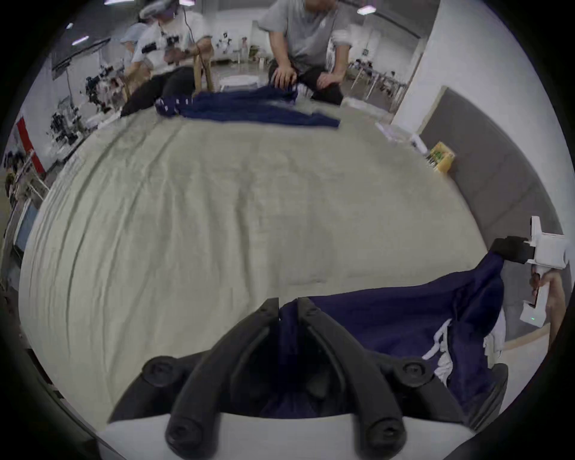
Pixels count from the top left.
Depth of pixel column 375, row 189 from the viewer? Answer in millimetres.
Depth: 346 millimetres.
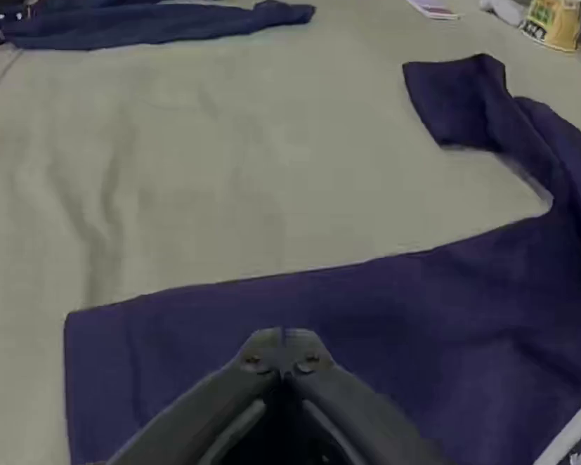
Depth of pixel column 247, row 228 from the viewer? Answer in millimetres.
Depth: 312 millimetres.
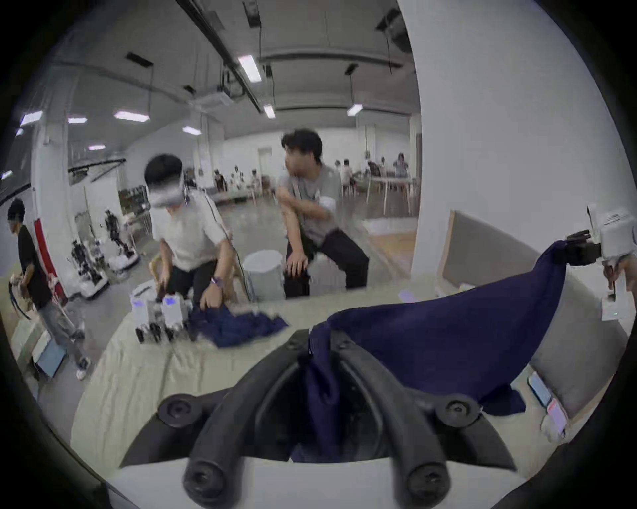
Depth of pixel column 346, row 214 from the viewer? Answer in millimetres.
Depth: 4190 millimetres.
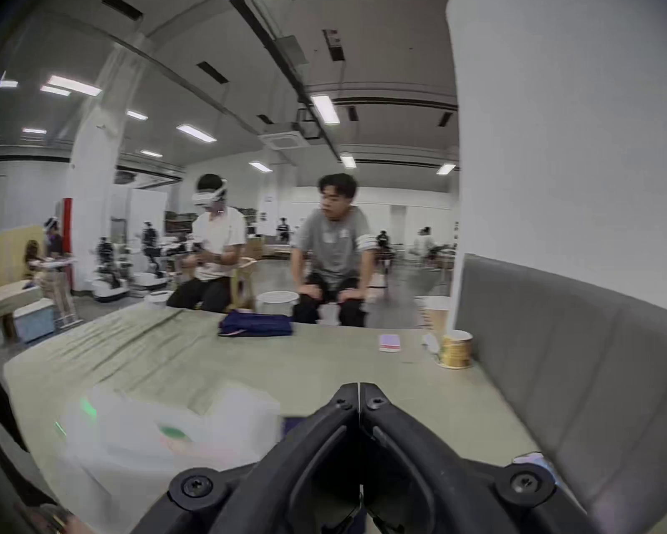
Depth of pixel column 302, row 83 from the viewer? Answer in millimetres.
Depth: 3411 millimetres.
